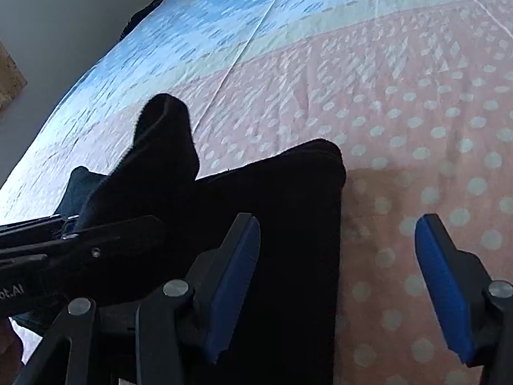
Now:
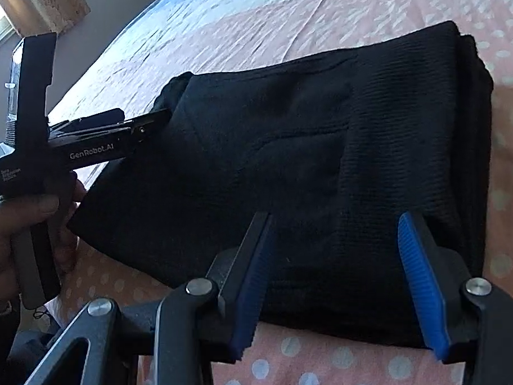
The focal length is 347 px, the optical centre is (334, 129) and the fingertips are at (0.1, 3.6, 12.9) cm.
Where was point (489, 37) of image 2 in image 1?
[366, 111]
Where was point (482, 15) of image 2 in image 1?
[364, 85]
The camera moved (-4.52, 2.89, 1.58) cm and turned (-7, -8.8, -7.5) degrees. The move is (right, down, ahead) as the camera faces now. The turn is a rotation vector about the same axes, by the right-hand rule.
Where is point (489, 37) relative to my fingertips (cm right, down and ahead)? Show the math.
Same point in image 1: (366, 111)
Lens distortion: too large to triangulate
Estimated depth ~ 21.8 cm
Right of the camera ~ 10.8 cm
Down from the camera ~ -6.4 cm
Offset = (right, down, depth) - fingertips = (10.8, -6.4, 21.8) - (0.1, 3.6, 12.9) = (10.7, -10.0, 8.9) cm
Between the fingers? no
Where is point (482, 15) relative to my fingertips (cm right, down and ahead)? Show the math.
Same point in image 1: (364, 85)
Lens distortion: too large to triangulate
Estimated depth ~ 24.6 cm
Right of the camera ~ 11.7 cm
Down from the camera ~ -9.0 cm
Offset = (right, down, depth) - fingertips = (11.7, -9.0, 24.6) - (0.1, 3.6, 12.9) = (11.6, -12.6, 11.7) cm
Between the fingers? no
